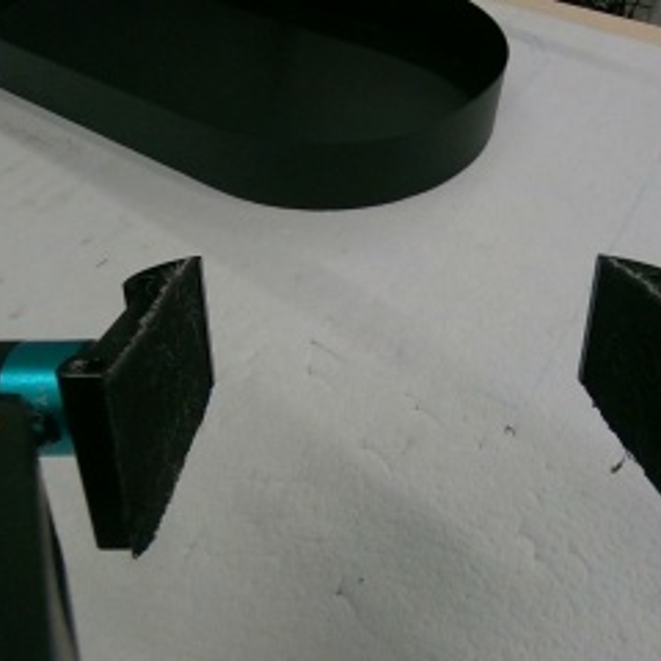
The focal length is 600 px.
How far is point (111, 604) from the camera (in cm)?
13.7
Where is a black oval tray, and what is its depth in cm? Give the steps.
Location: (315, 103)
Edges: (42, 104), (494, 104)
Apparent size = 494 - 42 = 452 px
True size: about 19.9 cm
Distance = focal length * true size / apparent size = 600 * 19.9 / 452 = 26.4 cm
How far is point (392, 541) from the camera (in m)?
0.146
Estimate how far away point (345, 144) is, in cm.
20.7
